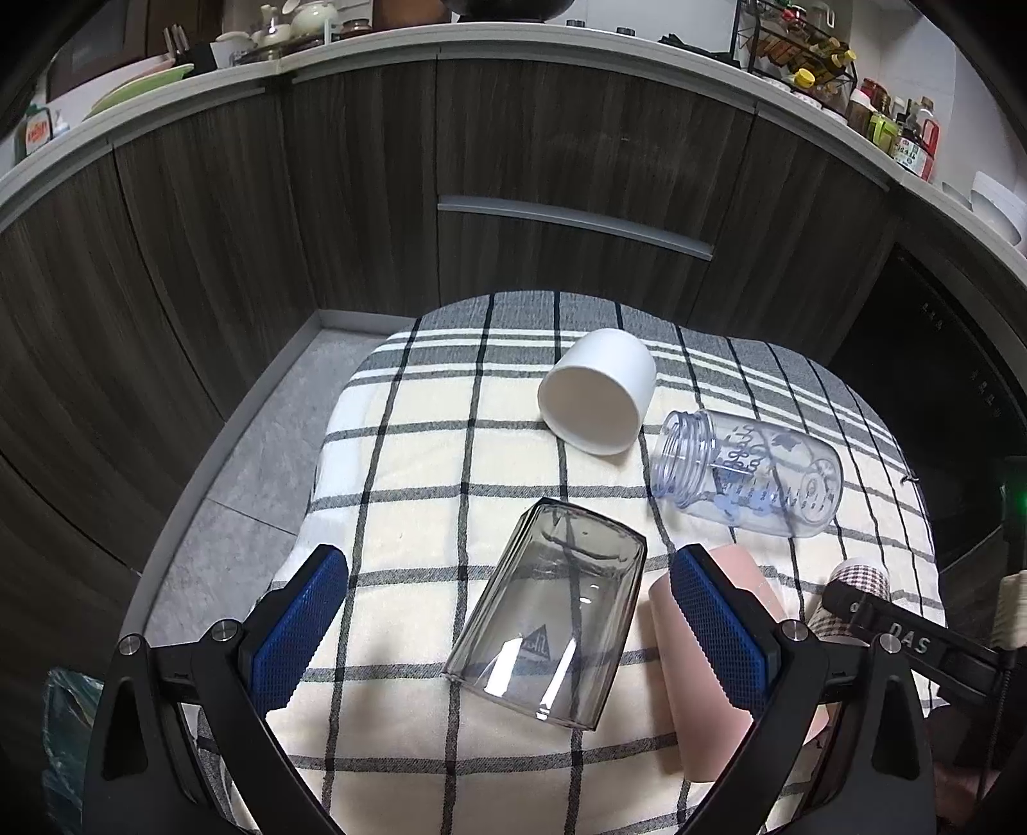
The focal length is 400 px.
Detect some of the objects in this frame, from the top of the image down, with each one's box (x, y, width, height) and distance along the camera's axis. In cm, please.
- white cup: [537, 328, 119, 127], 23.2 cm
- clear plastic jar: [650, 410, 193, 128], 19.4 cm
- transparent gray cup: [444, 498, 202, 232], 14.3 cm
- pink cup: [649, 545, 179, 237], 11.6 cm

